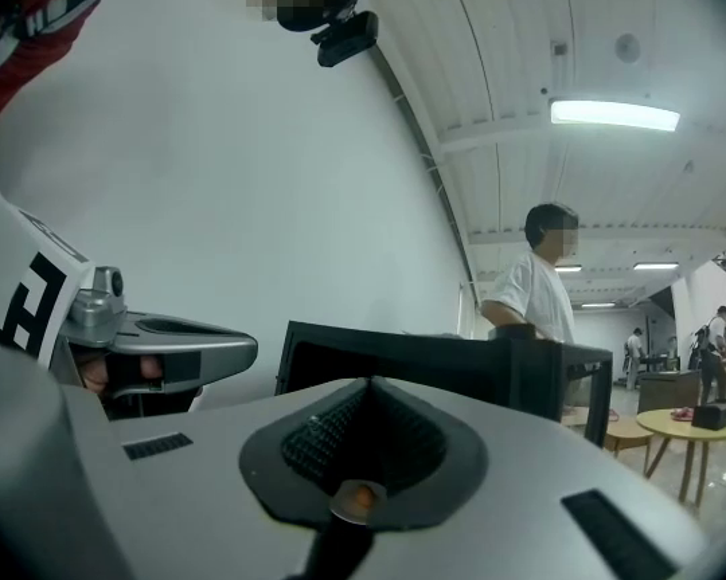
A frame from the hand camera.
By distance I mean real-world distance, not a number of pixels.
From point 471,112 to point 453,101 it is 0.26 m.
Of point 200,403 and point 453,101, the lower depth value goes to point 200,403.
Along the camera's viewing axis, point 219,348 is 0.15 m out.
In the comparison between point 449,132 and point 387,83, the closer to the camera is point 387,83.
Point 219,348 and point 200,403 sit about 0.40 m from each other.
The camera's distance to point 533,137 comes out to 1.62 m.
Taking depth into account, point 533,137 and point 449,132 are 1.08 m apart.
